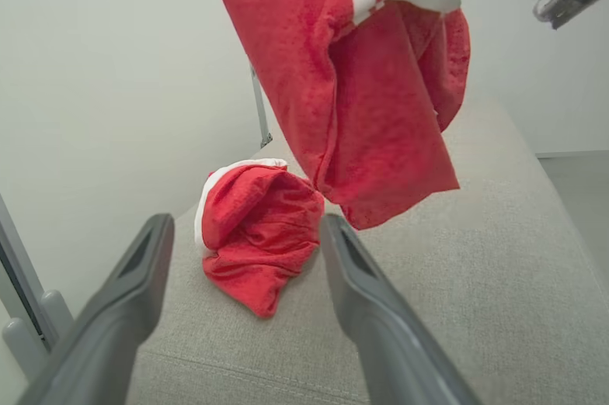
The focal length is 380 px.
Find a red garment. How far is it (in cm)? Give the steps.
Pixel: (260, 210)
Edge pixels: (216, 285), (289, 172)
Size in pixels = sqrt((289 - 216)^2 + (285 - 172)^2) = 135 px
Physical size ≈ 13.3 cm
Depth = focal length * physical size / size in pixels = 380 * 13.3 / 135 = 37.4 cm
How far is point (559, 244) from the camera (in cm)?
35.9
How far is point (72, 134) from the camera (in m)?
0.74
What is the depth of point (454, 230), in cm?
39.2
